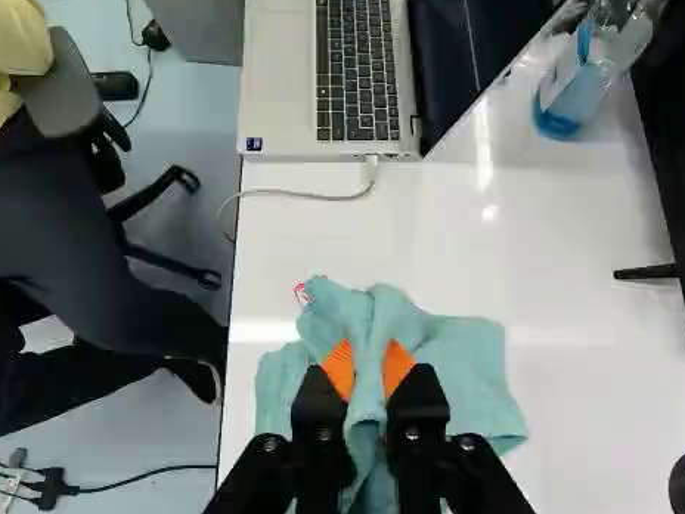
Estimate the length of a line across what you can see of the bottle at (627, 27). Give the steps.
Physical span ~ 6.9 cm
Edges: (592, 4), (649, 42)
Span in the image = sqrt((649 - 592)**2 + (42 - 4)**2) = 69 px
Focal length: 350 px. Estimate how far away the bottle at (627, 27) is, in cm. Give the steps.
Distance from the camera = focal length * physical span / span in the image = 350 * 6.9 / 69 = 35.0 cm
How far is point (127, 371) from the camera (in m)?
0.837
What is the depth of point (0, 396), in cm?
59.1
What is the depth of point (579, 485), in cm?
35.6
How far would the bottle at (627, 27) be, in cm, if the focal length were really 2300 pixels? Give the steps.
Distance from the camera = focal length * physical span / span in the image = 2300 * 6.9 / 69 = 230.0 cm
